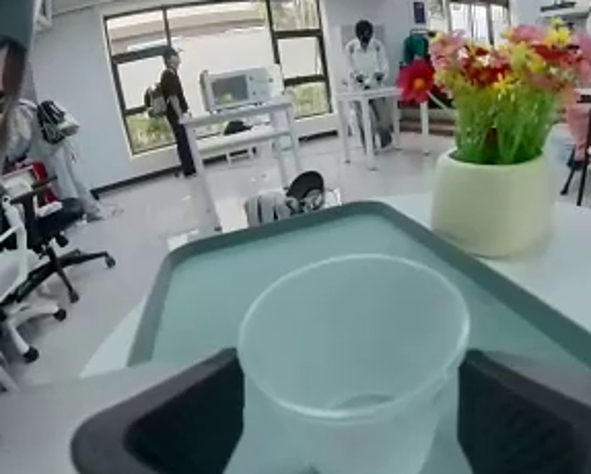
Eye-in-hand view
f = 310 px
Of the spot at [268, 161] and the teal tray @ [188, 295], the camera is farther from the spot at [268, 161].
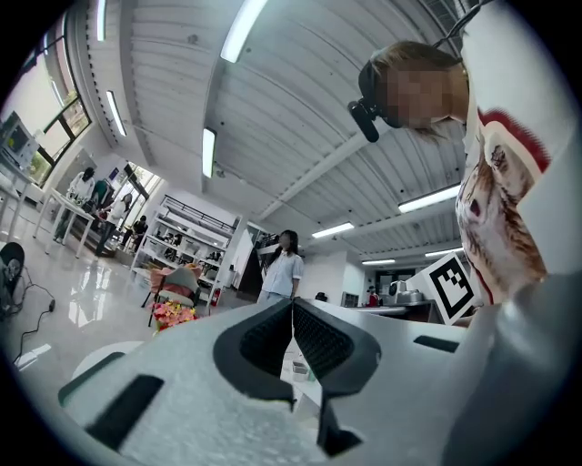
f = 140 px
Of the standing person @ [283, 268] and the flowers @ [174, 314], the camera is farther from the standing person.
